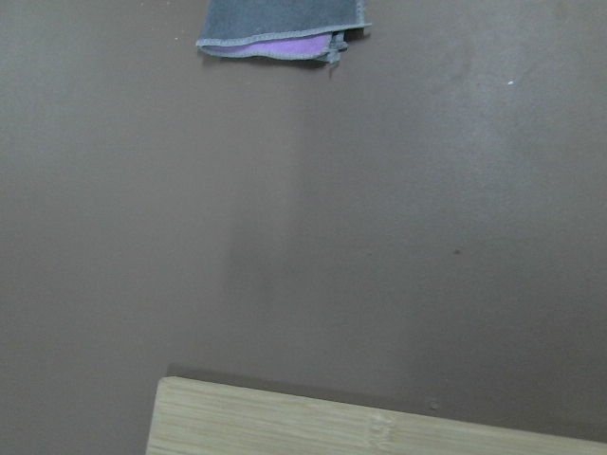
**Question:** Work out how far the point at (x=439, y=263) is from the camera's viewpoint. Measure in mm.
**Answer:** 280 mm

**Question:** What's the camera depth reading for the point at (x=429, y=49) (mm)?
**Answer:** 318 mm

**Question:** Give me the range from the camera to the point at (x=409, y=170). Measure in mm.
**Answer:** 300 mm

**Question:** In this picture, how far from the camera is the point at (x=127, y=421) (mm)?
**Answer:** 303 mm

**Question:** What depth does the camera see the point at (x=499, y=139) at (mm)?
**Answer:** 290 mm

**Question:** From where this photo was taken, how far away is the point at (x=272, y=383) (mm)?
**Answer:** 286 mm

